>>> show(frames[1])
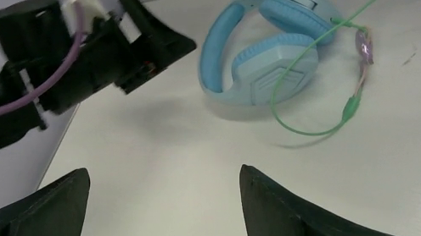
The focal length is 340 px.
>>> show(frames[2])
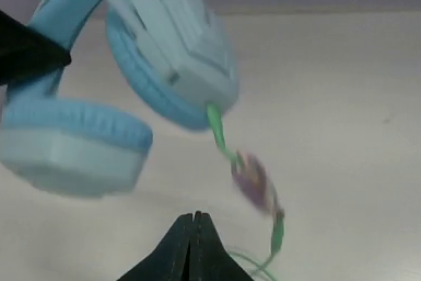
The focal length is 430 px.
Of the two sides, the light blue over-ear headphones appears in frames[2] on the left.
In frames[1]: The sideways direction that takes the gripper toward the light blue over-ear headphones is right.
